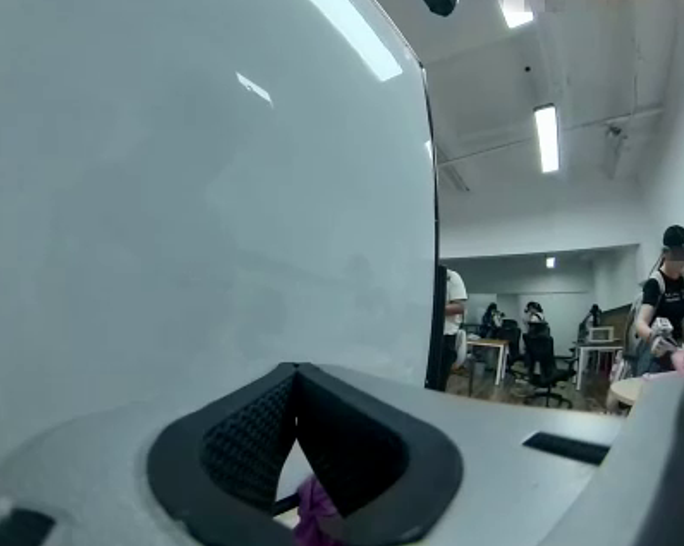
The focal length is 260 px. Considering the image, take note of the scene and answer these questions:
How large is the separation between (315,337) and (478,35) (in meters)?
2.877

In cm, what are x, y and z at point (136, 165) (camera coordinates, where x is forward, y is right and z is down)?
(12.2, -12.7, -6.6)

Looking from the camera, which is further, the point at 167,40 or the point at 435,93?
the point at 435,93

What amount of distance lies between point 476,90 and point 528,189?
216.6 centimetres

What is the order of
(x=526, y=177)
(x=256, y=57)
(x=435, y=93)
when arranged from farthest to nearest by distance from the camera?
(x=526, y=177), (x=435, y=93), (x=256, y=57)

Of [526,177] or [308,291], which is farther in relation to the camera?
[526,177]

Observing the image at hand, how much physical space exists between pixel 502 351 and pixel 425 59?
15.386 ft

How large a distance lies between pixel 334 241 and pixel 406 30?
2.647 m

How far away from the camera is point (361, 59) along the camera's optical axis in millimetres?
344

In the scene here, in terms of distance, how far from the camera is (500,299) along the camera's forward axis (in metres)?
4.997

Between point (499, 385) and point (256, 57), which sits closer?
point (256, 57)

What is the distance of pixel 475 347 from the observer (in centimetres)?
489.9

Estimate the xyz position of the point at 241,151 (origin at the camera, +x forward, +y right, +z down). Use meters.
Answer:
(0.184, -0.080, -0.098)

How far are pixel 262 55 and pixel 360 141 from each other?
0.169m

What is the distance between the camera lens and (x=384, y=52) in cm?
41.6

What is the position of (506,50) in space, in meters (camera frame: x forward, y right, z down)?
(1.779, 1.655, -1.976)

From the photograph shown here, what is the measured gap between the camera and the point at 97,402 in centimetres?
10.8

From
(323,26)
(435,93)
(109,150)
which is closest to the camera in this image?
(109,150)

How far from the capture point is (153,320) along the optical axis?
137mm

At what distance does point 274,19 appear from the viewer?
202 mm

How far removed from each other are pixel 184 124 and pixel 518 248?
5.032 metres

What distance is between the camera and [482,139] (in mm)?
3203

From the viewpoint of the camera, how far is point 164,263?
142mm
